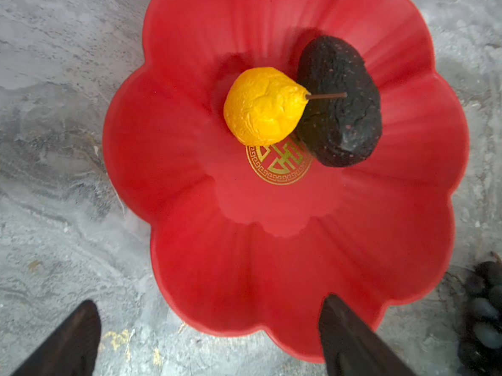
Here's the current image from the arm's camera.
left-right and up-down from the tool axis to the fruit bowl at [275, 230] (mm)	54 to the right, 66 down
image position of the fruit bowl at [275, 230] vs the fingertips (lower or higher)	higher
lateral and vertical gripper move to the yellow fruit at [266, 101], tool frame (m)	0.038 to the right, 0.033 up
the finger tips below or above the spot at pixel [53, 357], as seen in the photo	above
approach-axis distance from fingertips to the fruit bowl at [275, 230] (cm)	11.2
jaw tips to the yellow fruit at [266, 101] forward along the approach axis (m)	0.110
